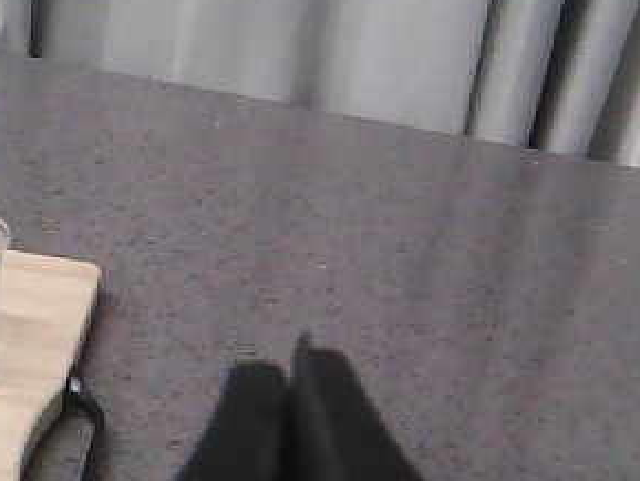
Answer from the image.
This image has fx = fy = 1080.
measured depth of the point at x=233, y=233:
25.0 in.
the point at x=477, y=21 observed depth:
31.2 in.
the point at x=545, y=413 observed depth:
21.1 in.
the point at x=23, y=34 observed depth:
32.1 in.
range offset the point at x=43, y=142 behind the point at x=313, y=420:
23.3 in.
